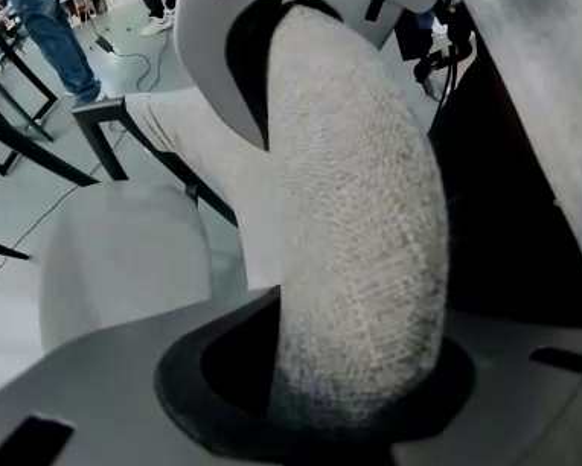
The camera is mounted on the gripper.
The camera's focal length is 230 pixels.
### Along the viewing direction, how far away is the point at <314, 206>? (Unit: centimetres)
~7.1 cm

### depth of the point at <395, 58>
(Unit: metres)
~1.371 m

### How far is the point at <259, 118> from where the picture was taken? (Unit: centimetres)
~11.1 cm

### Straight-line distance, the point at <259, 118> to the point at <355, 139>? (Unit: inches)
~2.8 in

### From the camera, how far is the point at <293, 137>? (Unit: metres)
~0.075 m

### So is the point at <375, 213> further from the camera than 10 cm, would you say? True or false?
false

